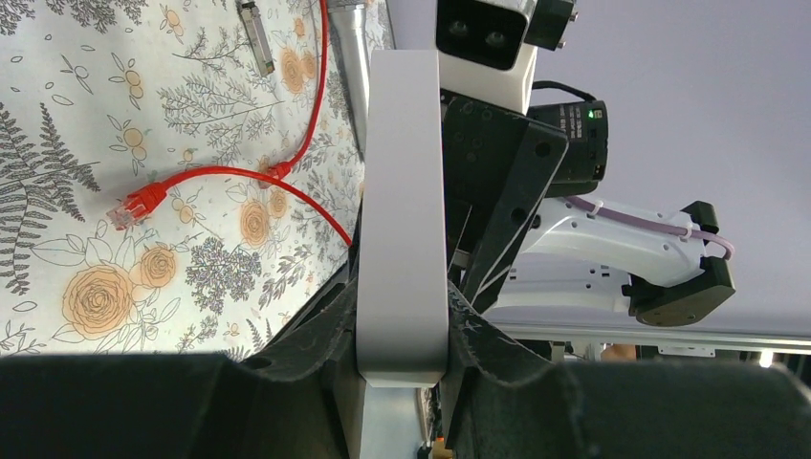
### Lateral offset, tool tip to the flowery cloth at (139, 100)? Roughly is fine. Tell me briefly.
From here, 17 centimetres to the left.

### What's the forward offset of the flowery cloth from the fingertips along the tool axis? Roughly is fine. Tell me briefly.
That'd be 15 centimetres.

